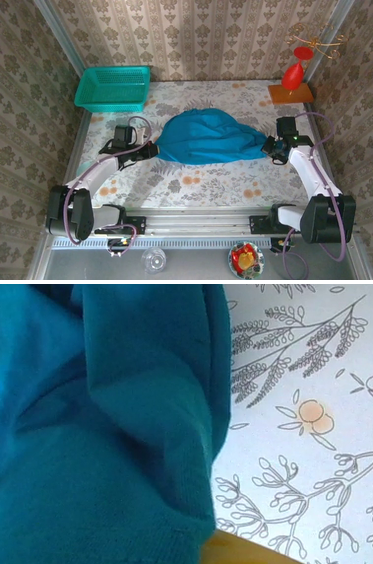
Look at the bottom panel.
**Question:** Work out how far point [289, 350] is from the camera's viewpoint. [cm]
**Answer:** 17.3cm.

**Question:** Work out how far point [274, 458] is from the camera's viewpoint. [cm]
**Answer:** 18.4cm.

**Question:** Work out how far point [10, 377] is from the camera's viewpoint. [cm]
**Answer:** 16.5cm.

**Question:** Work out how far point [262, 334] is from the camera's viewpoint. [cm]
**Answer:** 17.4cm.

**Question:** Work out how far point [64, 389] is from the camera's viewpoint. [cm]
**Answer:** 16.4cm.

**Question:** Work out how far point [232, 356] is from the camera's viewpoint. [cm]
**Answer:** 17.9cm.

